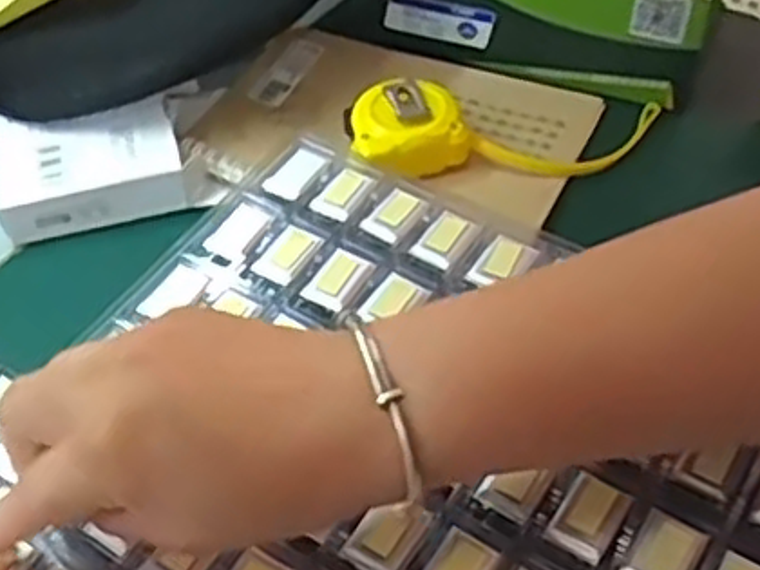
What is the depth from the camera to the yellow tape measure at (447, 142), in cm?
55.6
